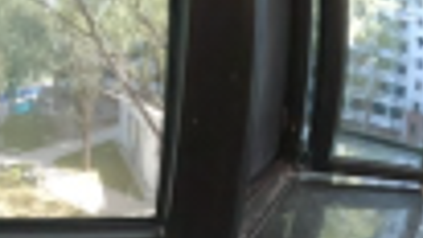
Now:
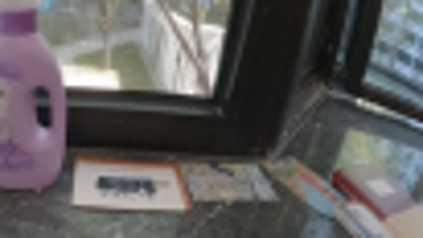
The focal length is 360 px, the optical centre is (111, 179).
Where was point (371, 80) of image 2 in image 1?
[341, 149]
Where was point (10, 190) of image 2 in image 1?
out of view
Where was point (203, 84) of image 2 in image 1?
[143, 203]
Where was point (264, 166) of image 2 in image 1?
out of view
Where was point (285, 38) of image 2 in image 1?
[222, 144]
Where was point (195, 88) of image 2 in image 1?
[135, 208]
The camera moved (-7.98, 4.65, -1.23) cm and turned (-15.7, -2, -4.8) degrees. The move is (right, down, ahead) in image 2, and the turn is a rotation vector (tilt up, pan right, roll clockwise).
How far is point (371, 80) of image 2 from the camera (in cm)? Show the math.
Match in image 1: (341, 149)
Lens distortion: too large to triangulate
Depth by eye ~ 100.5 cm
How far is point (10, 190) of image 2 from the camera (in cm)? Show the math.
Match in image 1: out of view, so can't triangulate
Depth by eye ~ 48.7 cm
